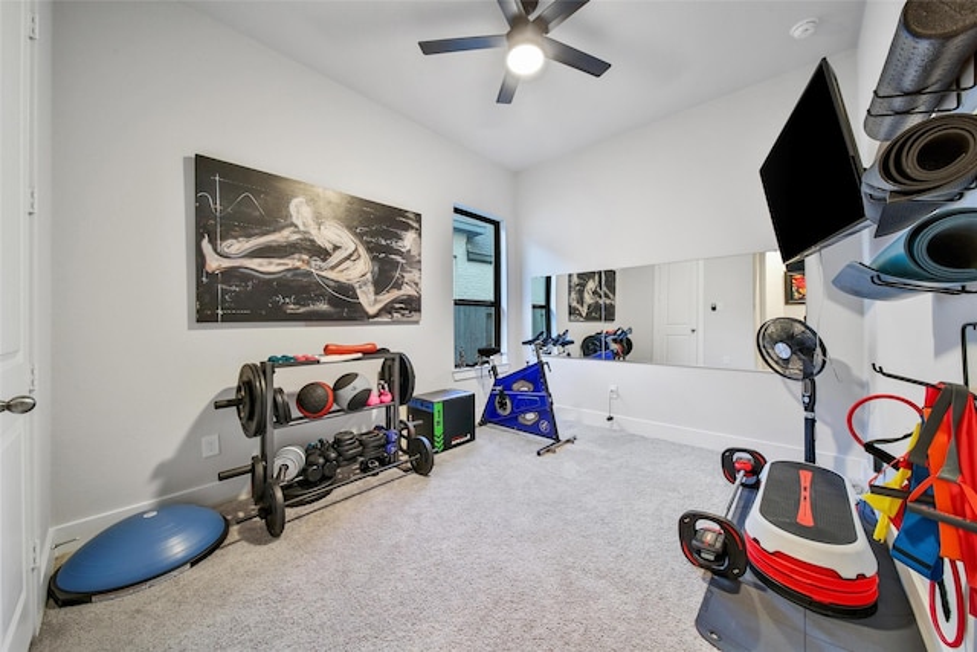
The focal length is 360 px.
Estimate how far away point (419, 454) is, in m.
2.727
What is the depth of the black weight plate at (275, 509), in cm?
194.0
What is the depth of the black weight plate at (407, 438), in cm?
281.7
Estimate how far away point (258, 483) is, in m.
2.064
